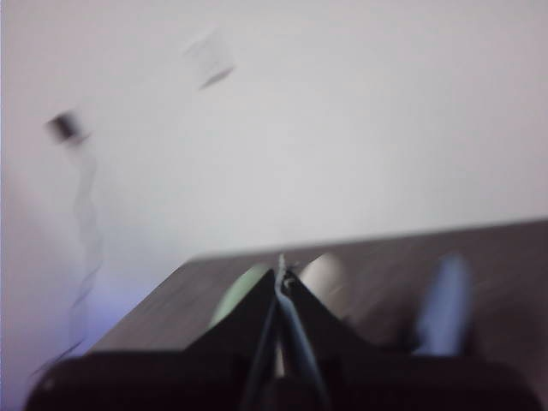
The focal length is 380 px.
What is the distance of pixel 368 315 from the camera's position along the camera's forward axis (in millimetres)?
663

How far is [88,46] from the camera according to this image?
0.923 metres

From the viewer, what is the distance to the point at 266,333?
97 millimetres

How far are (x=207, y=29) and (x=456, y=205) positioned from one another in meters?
0.614

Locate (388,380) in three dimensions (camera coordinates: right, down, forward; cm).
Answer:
(1.5, 2.5, 5.4)

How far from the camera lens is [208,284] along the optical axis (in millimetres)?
1011

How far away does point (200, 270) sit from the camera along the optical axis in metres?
1.115

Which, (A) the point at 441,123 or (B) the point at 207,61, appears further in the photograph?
(B) the point at 207,61

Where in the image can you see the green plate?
(241, 295)

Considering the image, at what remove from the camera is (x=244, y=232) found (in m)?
1.046

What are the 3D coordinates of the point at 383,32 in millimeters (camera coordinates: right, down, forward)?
(174, -292, 661)

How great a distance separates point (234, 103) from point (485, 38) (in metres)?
0.489

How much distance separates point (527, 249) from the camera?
2.159ft

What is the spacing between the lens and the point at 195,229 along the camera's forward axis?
110.8cm

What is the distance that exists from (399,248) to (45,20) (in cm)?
98.8

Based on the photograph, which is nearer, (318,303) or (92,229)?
(318,303)

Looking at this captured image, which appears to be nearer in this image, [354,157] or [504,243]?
[504,243]

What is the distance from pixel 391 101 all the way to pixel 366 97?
0.048m
